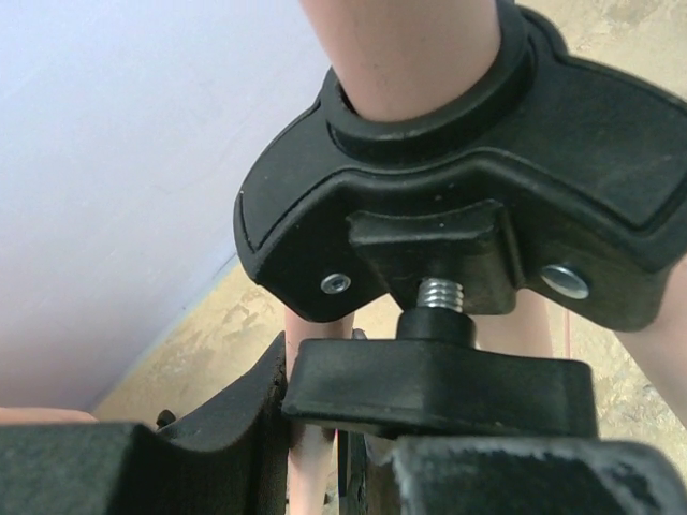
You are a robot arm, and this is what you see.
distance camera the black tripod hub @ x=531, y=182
7.3 cm.

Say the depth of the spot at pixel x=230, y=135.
45.9 cm.

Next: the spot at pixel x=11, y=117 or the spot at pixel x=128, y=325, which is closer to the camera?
The spot at pixel x=11, y=117.

